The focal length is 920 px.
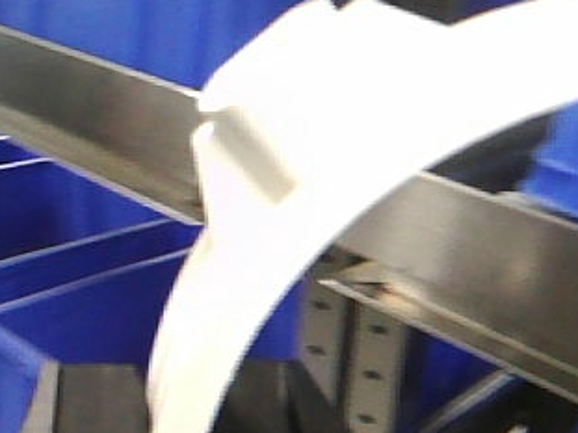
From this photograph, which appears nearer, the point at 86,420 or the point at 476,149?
the point at 86,420

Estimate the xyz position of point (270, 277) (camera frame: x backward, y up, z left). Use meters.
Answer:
(-0.090, -0.006, 0.002)

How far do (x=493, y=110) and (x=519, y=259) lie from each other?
512mm

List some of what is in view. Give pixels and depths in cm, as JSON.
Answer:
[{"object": "thicker white fitting", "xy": [290, 106], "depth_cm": 9.9}]

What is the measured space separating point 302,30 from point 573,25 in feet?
0.100

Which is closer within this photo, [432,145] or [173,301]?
[432,145]

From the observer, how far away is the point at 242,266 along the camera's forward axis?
9.3 cm

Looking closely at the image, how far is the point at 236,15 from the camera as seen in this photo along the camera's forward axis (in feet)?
2.357

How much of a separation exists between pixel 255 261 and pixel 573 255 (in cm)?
49.8

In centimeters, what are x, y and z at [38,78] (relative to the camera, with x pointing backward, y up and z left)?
(-78.0, 12.0, 21.7)

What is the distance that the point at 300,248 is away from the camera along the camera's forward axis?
0.292ft

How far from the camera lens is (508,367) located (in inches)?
24.10

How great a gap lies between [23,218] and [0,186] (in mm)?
82

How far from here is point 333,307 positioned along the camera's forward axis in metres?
0.779

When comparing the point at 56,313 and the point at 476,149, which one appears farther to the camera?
the point at 56,313

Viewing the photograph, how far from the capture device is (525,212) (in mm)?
575

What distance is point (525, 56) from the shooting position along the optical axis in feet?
0.297

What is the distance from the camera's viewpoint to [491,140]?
2.459 feet
